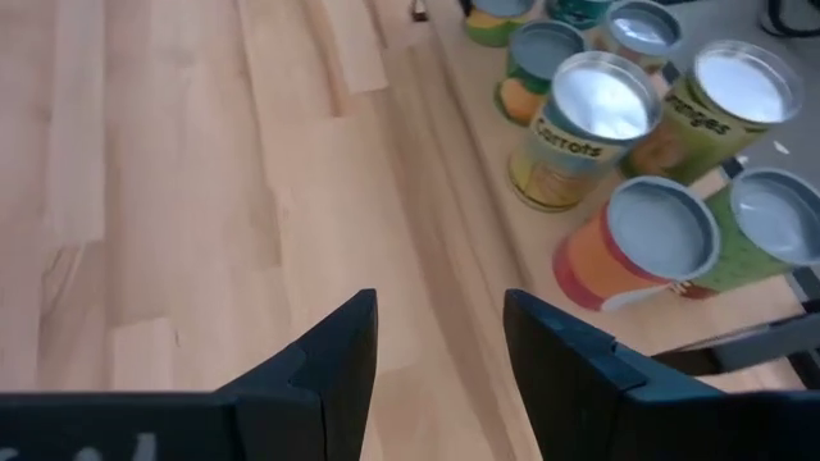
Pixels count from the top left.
Q1. If this photo were rotated 90 degrees clockwise, would the grey-lidded can at (598, 113) be below or above the green-labelled can at (764, 206)?
A1. Above.

Q2. If this image were shown on a transparent display and viewed from its back, is the grey-lidded can at (598, 113) to the left or right of the green-labelled can at (764, 206)?
A2. Right.

